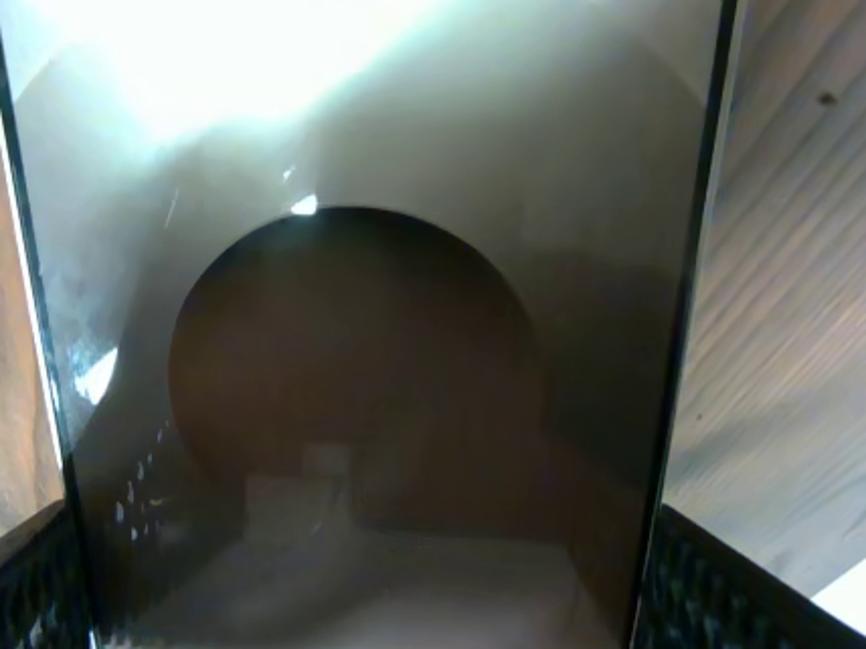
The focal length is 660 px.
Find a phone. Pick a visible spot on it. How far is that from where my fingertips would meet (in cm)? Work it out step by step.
Where the fingertips would meet: at (370, 541), depth: about 9.5 cm
Phone: at (361, 146), depth: about 7.4 cm
Forward = object depth - fingertip depth = 7.4 - 9.5 = -2.1 cm
Right of the fingertips: about -0.1 cm
Down from the fingertips: about -5.2 cm
Distance = sqrt(forward^2 + right^2 + down^2) = sqrt((-2.1)^2 + (-0.1)^2 + (-5.2)^2) = 5.6 cm
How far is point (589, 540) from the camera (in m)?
0.087
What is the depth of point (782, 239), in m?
0.209
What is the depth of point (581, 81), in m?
0.071
